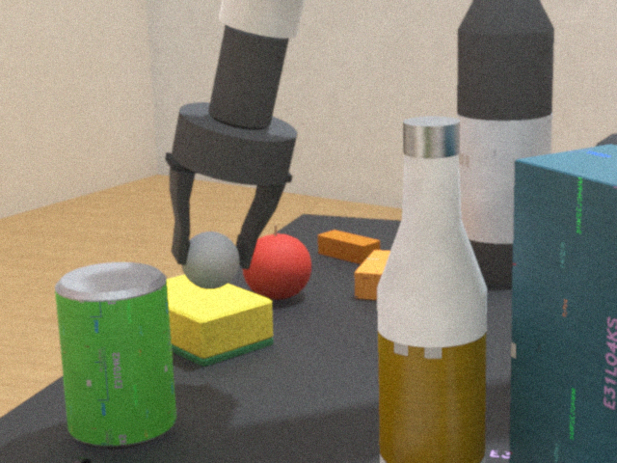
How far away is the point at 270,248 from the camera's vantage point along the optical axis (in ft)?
3.33

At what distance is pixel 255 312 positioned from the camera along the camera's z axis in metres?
0.91

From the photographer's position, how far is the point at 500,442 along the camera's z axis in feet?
2.45

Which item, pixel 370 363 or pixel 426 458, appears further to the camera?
pixel 370 363

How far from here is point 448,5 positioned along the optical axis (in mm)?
4597

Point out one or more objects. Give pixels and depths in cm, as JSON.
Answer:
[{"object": "sponge", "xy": [217, 321], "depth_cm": 88.8}, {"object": "bottle", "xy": [432, 313], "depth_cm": 59.7}]

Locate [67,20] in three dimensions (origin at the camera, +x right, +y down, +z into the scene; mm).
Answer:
(-1100, -960, 5170)

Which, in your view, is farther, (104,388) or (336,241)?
(336,241)

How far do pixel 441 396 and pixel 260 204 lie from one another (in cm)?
26.3

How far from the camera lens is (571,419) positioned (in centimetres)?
59.1

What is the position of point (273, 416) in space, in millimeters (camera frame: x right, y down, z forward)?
(-25, 130, 798)

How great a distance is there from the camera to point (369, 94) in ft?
16.15

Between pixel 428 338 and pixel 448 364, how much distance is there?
0.02m

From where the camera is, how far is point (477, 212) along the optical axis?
105.5 centimetres

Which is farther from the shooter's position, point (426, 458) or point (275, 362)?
point (275, 362)

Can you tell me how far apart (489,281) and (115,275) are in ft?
1.41

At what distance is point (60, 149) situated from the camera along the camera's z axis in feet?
17.19

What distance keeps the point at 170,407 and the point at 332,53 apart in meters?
4.32
